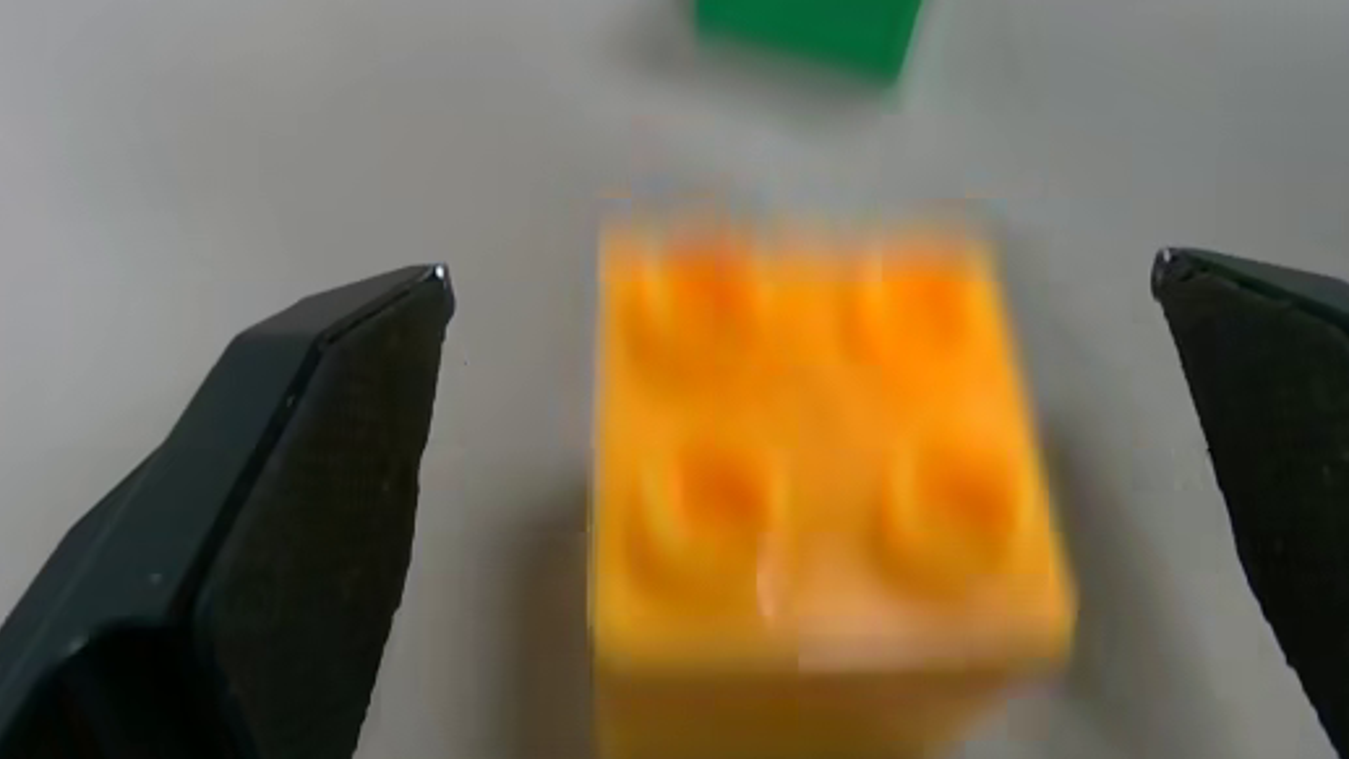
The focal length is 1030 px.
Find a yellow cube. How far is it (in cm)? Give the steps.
Pixel: (828, 572)
Endpoints: (593, 503), (1047, 503)
Apparent span = 1047 − 593 = 454 px
Physical span ≈ 3.4 cm
Depth = focal length × physical span ÷ apparent span = 1030 × 3.4 ÷ 454 = 7.7 cm
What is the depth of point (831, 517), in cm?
7.7
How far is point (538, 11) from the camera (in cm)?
15.0
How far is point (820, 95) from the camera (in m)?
0.15
